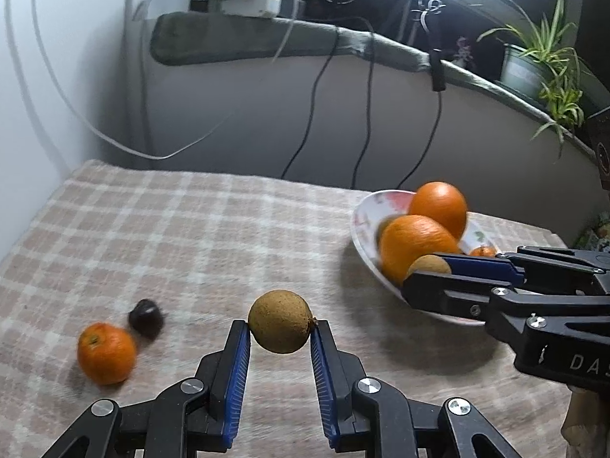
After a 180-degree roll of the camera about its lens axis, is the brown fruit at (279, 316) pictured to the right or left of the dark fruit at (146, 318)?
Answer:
Left.
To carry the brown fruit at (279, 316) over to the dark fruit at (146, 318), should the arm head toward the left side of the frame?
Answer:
Yes.
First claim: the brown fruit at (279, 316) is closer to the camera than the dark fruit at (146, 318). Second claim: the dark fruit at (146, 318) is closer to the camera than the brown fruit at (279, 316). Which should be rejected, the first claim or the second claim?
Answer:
The second claim.
